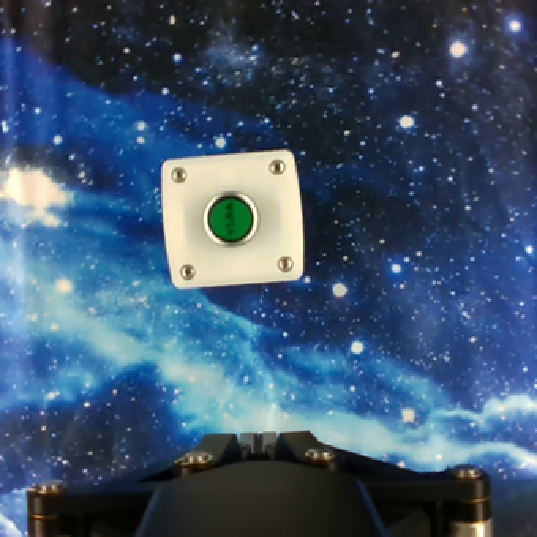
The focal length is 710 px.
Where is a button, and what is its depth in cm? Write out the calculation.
Location: (231, 215)
Edges: (207, 218), (256, 218)
Size in the image = 256 - 207 = 49 px
True size ≈ 2.5 cm
Depth = focal length × true size / size in the image = 710 × 2.5 / 49 = 36.2 cm
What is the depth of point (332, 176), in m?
0.444
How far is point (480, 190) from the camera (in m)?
0.442
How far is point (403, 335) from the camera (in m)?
0.447
